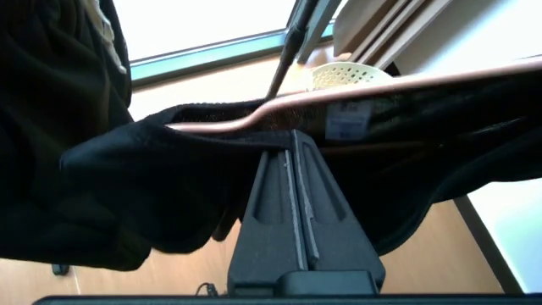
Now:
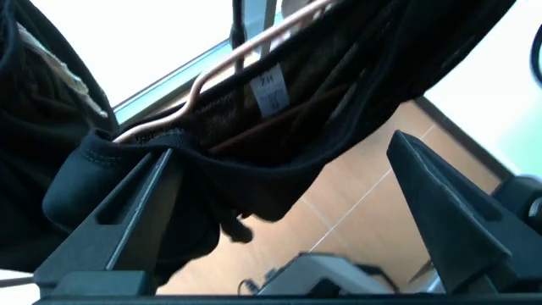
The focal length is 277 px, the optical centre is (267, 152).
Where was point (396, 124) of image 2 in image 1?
hidden
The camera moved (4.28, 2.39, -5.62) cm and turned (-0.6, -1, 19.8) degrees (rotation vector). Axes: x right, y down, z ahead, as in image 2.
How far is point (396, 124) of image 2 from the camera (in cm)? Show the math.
Match in image 1: hidden, so can't triangulate
Estimated depth ~ 138.9 cm
